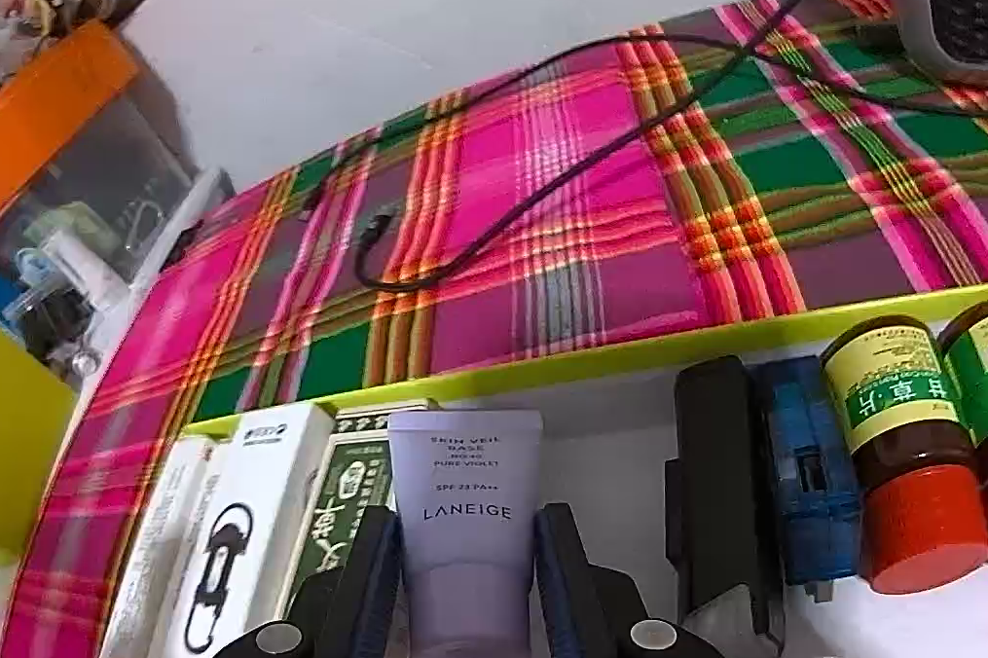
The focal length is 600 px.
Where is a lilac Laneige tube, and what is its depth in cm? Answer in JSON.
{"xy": [463, 468], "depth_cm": 12.0}
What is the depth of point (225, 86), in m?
0.54
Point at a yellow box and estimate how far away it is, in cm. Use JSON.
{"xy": [3, 442], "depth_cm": 31.2}
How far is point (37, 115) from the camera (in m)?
0.36
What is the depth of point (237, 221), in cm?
42.2
